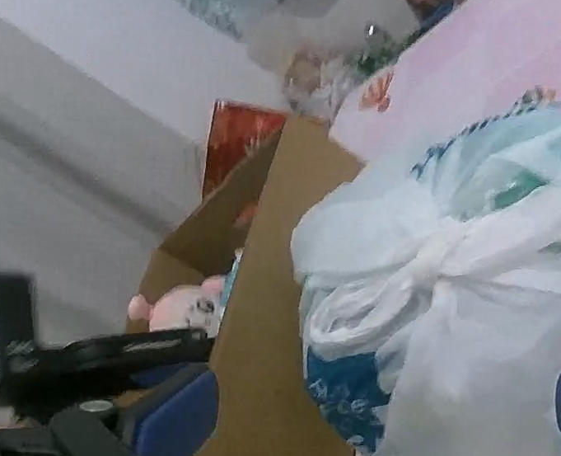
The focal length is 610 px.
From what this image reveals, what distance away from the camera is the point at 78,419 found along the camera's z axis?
0.302 ft

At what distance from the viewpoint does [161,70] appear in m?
1.894

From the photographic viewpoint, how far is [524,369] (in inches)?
10.17

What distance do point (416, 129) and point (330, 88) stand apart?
141.7 centimetres

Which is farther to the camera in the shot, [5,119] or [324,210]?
[5,119]

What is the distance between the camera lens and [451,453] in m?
0.267

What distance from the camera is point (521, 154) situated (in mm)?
303

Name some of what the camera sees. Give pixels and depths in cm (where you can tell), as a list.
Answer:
- box (271, 352)
- tied white plastic bag (459, 295): 28.7 cm

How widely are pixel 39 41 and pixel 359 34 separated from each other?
3.255 ft

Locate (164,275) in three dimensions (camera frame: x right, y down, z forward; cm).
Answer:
(-14.9, 5.9, 77.1)

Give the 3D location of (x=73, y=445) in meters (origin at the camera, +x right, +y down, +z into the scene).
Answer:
(-0.032, 0.031, 0.084)

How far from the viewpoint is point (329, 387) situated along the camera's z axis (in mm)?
322

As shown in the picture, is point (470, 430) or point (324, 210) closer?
point (470, 430)

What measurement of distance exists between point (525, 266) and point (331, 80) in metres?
1.715

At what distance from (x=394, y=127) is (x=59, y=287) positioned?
1.369m

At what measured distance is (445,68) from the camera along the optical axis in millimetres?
558

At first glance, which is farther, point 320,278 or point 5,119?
point 5,119

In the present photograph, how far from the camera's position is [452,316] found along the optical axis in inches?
11.18
